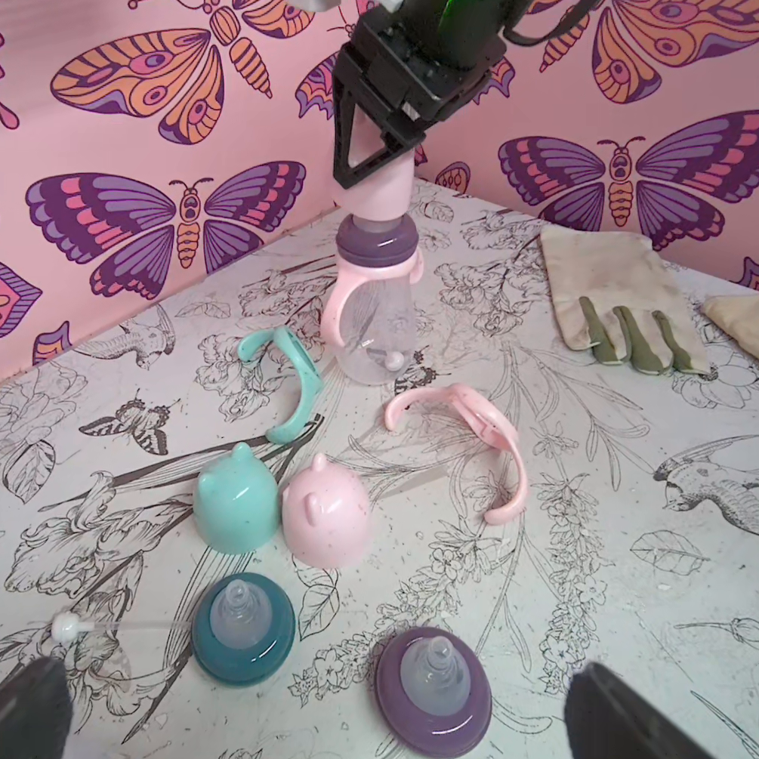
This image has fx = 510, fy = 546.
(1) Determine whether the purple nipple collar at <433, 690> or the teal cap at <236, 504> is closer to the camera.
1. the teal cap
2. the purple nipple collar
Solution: 2
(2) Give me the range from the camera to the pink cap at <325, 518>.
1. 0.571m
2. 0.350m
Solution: 2
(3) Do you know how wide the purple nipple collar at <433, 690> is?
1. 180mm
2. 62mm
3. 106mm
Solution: 2
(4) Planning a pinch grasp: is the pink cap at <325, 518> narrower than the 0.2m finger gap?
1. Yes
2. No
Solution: 1
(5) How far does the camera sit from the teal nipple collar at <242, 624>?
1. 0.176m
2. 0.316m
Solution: 2
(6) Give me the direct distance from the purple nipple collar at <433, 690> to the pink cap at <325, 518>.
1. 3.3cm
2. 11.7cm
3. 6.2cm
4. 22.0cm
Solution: 2
